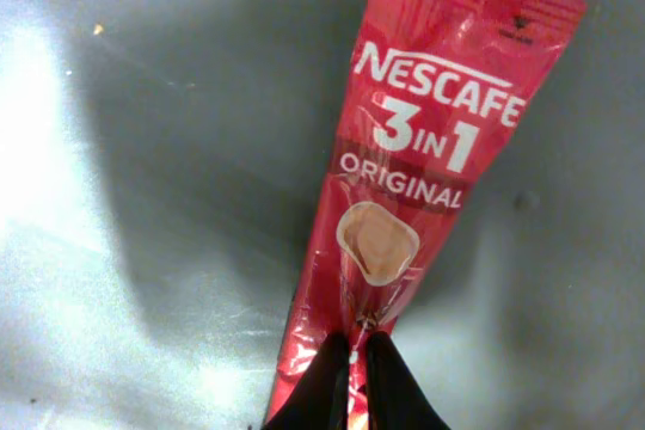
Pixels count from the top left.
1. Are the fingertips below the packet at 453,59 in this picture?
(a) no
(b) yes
b
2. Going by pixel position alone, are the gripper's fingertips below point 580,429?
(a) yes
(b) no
b
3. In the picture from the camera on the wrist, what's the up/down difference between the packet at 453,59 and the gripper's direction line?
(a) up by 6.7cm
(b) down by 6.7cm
a
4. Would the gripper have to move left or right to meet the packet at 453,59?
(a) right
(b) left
a
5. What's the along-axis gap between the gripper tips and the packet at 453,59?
0.5cm
